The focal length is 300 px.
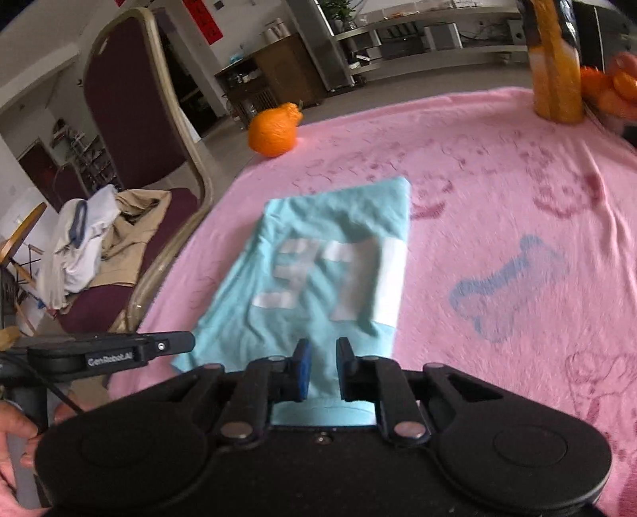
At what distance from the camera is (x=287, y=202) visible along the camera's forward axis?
14.22 inches

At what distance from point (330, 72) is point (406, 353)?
2.420 meters

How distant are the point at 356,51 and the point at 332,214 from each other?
7.357ft

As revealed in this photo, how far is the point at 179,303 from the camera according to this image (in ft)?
1.178

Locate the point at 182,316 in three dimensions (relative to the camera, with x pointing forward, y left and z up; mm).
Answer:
(341, 179, -52)

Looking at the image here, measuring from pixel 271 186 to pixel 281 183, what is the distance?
19 millimetres

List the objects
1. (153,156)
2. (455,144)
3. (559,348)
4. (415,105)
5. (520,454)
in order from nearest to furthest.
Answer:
(520,454) < (559,348) < (455,144) < (415,105) < (153,156)

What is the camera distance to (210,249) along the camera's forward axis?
1.356 feet

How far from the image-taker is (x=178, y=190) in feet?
1.549

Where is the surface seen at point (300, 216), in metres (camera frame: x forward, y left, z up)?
(0.343, 0.029, 0.069)

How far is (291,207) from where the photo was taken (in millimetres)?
356

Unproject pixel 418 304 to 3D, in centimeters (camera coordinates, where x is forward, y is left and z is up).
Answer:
(24.0, -7.8, -2.4)

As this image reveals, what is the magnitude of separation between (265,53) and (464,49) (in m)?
1.513

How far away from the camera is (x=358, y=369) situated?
0.097m

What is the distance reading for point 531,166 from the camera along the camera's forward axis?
0.972ft

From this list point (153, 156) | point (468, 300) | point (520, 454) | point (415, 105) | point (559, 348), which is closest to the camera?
point (520, 454)

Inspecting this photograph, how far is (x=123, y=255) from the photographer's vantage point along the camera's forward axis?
403 mm

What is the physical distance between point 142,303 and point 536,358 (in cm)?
49.6

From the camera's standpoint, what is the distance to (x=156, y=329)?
34.3 centimetres

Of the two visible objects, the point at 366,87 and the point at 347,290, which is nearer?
the point at 347,290

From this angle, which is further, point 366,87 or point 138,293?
point 366,87

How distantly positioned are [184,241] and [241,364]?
1.014 feet
